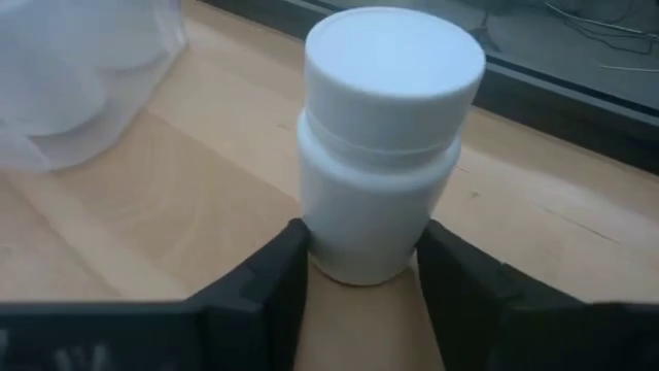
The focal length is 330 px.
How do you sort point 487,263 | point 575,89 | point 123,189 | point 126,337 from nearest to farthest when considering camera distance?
point 126,337, point 487,263, point 123,189, point 575,89

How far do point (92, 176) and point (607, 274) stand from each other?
194 millimetres

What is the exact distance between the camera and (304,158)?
3.09 inches

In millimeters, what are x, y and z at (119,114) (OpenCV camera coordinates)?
(-95, -33, 152)

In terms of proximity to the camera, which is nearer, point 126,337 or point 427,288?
point 126,337

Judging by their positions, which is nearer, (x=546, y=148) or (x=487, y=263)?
(x=487, y=263)

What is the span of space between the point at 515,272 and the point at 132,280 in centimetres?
11.0

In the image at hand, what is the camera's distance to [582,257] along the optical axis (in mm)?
116

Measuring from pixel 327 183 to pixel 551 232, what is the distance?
9.6 cm

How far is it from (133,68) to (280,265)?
0.456 feet

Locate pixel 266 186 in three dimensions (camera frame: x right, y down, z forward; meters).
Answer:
(-0.025, -0.001, 0.135)

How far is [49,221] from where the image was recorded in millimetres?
122

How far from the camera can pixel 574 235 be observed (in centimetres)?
12.2

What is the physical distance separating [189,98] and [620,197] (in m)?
0.196

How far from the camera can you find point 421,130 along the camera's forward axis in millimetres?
62

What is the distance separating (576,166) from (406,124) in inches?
4.91

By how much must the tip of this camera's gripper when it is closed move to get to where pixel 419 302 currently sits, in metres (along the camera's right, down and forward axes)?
(0.018, 0.017, -0.004)

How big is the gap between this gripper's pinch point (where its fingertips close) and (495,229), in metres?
0.053

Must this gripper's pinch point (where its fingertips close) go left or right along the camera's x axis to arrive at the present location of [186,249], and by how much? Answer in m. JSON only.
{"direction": "left", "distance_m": 0.059}

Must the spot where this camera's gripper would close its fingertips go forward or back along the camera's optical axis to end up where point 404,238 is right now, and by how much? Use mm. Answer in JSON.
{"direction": "back", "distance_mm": 19}

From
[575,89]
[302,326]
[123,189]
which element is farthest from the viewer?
[575,89]

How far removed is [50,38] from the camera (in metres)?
0.122

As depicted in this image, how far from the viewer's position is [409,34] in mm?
70

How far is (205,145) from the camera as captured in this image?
5.85 inches

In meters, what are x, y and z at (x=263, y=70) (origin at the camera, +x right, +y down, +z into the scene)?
(-0.037, -0.065, 0.188)

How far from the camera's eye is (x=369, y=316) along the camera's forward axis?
10.2cm

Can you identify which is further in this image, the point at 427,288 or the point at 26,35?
the point at 26,35
